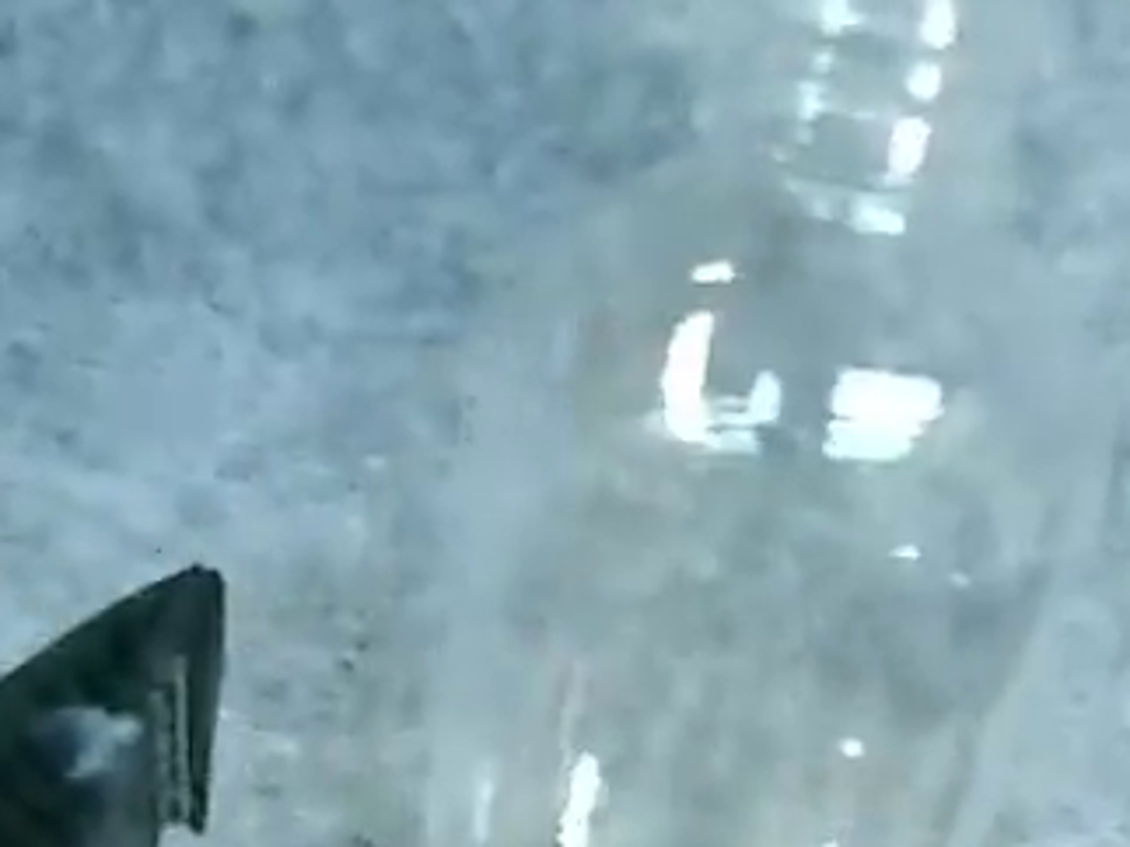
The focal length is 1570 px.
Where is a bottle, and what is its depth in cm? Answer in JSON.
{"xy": [767, 488], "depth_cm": 13.5}
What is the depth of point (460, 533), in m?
0.138
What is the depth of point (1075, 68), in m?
0.118
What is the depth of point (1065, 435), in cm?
13.1
